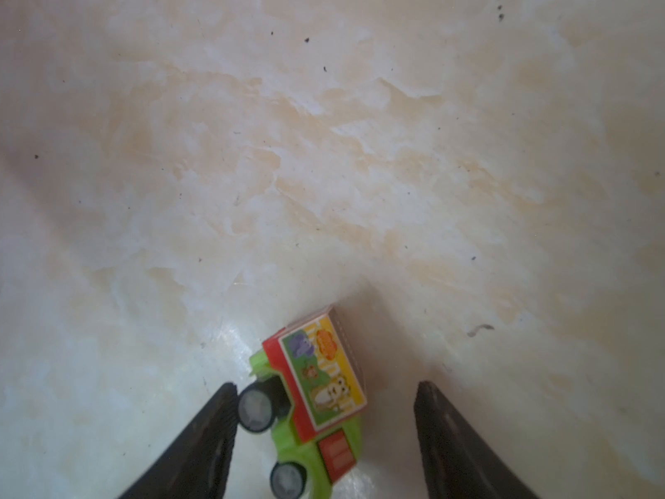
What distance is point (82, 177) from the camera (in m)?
0.139

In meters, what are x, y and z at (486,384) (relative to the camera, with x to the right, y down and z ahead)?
(0.055, 0.045, 0.104)

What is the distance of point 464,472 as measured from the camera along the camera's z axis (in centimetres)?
6.7

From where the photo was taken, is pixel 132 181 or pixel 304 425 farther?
pixel 132 181

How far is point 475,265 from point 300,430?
3.18 inches

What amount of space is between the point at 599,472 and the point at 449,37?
15.7cm

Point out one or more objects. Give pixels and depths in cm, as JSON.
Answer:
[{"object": "green truck", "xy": [320, 385], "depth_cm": 8.7}]

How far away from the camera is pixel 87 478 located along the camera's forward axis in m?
0.128

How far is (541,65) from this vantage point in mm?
107

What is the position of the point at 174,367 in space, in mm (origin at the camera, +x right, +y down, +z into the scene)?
(-70, 49, 124)

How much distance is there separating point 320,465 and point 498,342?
0.238ft

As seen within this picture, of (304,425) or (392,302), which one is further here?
(392,302)

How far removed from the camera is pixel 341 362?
0.287ft

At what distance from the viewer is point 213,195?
12.6 cm

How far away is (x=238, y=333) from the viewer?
0.120 metres

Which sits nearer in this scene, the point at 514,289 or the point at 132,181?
the point at 514,289

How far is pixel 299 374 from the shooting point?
0.088 m

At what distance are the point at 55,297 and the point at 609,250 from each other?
0.785 feet
